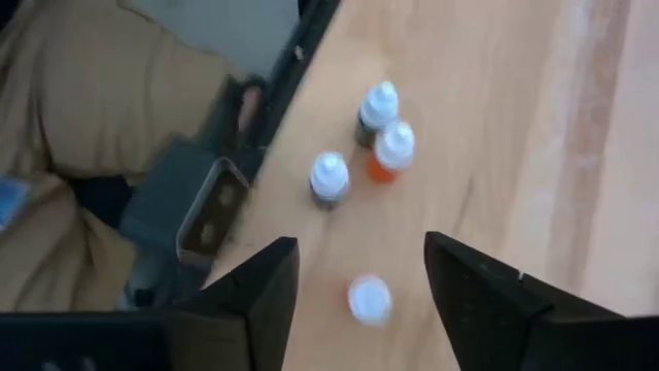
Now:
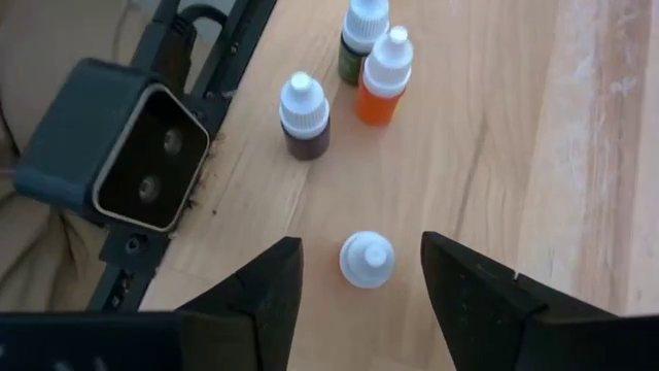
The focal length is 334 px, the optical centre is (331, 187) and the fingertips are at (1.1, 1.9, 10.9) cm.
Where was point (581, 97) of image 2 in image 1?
[551, 168]
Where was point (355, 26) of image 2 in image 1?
[371, 112]
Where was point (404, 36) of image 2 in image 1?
[408, 132]
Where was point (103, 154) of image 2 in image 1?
[184, 211]
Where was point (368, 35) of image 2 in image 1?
[380, 118]
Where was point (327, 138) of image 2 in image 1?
[344, 195]
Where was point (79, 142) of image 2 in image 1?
[168, 201]
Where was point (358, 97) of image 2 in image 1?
[370, 161]
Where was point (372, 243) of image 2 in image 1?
[375, 284]
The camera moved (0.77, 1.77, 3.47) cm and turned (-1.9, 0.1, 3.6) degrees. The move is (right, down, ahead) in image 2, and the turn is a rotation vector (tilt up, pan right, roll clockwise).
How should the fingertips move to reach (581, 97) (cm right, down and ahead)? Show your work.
In image 1: (551, 168)
Lens distortion: small
Without the rotation = (551, 168) rotated by (1.9, -0.1, -3.6) degrees = (549, 143)
Parallax in y = 143 - 97 = 46 px
Pixels from centre = 143 - 187 = -44 px
Depth = (focal length × move down - pixels from centre × move ahead) / parallax = (334 × 1.77 - (-44) × 3.47) / 46 = (591.18 - (-152.68)) / 46 = 743.86 / 46 = 16.2 cm
Right of the camera ≈ 12.3 cm
Down from the camera ≈ -4.4 cm
Offset = (right, down, depth) - fingertips = (12.3, -4.4, 16.2) - (1.1, 1.9, 10.9) = (11.2, -6.3, 5.3) cm
Between the fingers? no
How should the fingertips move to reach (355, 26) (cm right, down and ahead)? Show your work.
In image 1: (371, 112)
Lens distortion: small
Without the rotation = (371, 112) rotated by (1.9, -0.1, -3.6) degrees = (366, 98)
Parallax in y = 98 - 26 = 72 px
Pixels from centre = 98 - 187 = -89 px
Depth = (focal length × move down - pixels from centre × move ahead) / parallax = (334 × 1.77 - (-89) × 3.47) / 72 = (591.18 - (-308.83)) / 72 = 900.01 / 72 = 12.5 cm
Right of the camera = (x - centre x) × depth / focal length = (355 - 331) × 12.5 / 334 = 0.9 cm
Down from the camera = (y - centre y) × depth / focal length = (26 - 187) × 12.5 / 334 = -6.0 cm
Offset = (right, down, depth) - fingertips = (0.9, -6.0, 12.5) - (1.1, 1.9, 10.9) = (-0.2, -7.9, 1.6) cm
Between the fingers? no
